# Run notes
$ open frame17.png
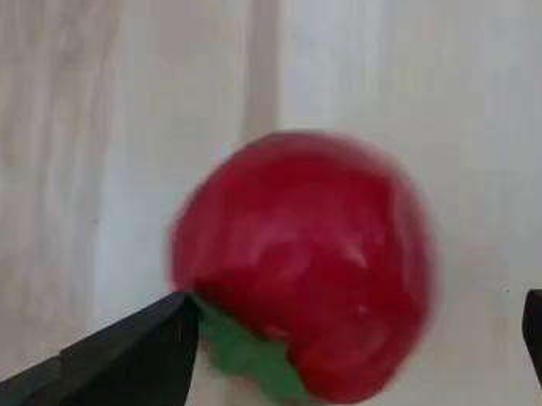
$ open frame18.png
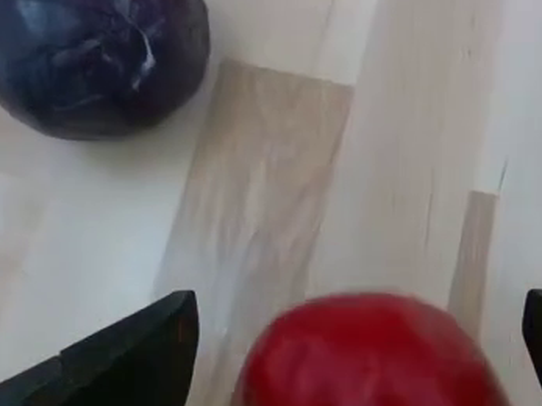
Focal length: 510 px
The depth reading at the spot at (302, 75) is 17.1 cm.
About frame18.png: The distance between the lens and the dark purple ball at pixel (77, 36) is 12.9 cm.
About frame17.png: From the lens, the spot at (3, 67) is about 17.7 cm away.
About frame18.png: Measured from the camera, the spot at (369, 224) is 15.8 cm away.
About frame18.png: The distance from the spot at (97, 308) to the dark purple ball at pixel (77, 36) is 8.0 cm.
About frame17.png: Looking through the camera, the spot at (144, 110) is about 17.4 cm away.
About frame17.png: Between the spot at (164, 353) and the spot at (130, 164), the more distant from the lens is the spot at (130, 164).
